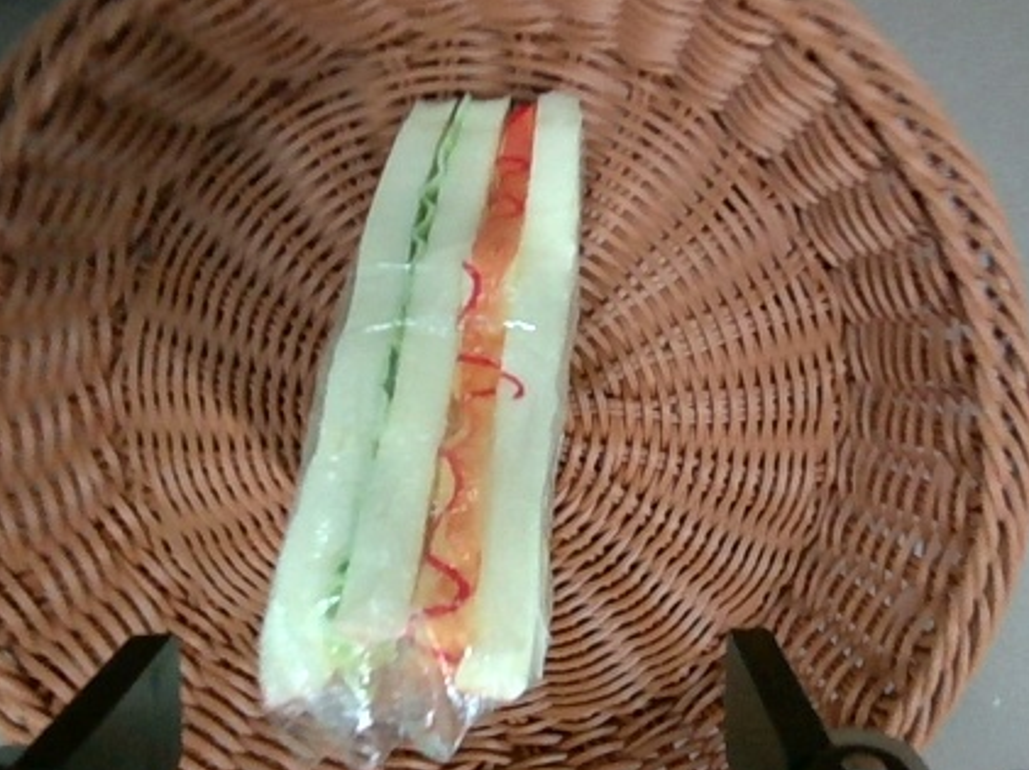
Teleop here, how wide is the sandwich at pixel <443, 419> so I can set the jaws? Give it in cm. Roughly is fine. About 6 cm
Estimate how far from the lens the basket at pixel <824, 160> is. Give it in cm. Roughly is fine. About 25 cm
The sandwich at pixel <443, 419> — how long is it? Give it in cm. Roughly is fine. About 16 cm
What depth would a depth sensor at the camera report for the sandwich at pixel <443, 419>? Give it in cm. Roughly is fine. About 21 cm
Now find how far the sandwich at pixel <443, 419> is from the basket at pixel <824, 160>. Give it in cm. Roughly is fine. About 12 cm
